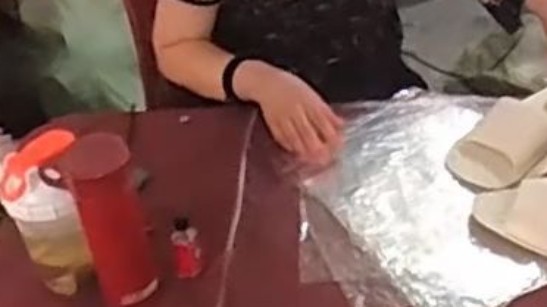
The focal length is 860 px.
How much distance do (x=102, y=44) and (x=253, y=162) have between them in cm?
98.7

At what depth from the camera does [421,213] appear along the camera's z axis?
1.045 m

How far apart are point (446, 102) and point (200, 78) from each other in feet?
1.154

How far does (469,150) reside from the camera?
3.606 ft

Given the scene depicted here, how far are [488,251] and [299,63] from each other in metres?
0.443

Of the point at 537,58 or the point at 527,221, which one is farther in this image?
the point at 537,58

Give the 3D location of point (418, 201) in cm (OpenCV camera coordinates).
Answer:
(18.0, 6.0, 106.2)

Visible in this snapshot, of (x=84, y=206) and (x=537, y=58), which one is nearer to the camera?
(x=84, y=206)

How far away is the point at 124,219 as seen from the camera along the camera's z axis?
2.918 feet

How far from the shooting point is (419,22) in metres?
2.536

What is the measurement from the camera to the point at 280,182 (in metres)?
1.109

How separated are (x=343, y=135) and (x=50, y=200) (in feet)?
1.370

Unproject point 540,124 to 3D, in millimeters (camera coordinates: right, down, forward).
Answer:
(338, -38, 1074)

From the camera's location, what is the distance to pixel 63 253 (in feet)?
3.257

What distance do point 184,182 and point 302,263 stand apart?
218 millimetres

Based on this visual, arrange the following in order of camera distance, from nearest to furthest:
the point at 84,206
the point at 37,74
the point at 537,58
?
the point at 84,206 → the point at 537,58 → the point at 37,74

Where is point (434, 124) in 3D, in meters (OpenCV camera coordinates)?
(0.218, -0.040, 1.160)

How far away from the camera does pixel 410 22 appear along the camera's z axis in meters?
2.558

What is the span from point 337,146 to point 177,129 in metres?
0.232

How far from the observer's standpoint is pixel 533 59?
141.3cm

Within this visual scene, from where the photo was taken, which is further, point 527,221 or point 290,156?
point 290,156

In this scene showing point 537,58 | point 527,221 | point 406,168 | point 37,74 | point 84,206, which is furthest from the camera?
point 37,74

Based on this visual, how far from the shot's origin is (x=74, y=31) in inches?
79.57
